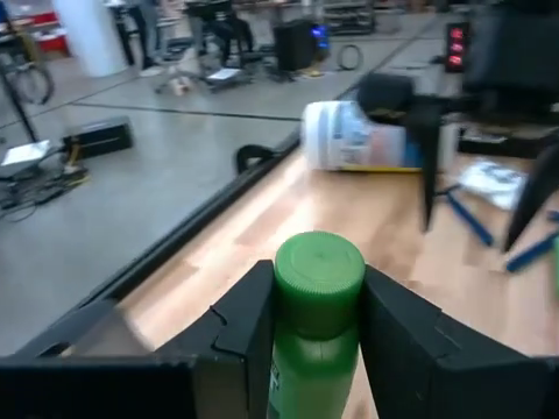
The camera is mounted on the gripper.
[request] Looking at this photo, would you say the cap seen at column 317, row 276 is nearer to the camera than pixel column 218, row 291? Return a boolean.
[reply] true
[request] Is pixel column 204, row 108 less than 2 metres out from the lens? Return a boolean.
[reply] false
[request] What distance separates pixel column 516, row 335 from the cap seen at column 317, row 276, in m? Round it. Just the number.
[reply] 0.3
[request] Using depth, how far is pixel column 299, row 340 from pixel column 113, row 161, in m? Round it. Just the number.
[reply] 3.2
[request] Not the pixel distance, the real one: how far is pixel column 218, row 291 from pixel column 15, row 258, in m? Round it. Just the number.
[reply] 2.1
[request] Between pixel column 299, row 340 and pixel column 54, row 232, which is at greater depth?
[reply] pixel column 54, row 232
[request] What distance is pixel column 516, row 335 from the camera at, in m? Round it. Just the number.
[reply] 0.3
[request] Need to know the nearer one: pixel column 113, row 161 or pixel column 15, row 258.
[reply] pixel column 15, row 258
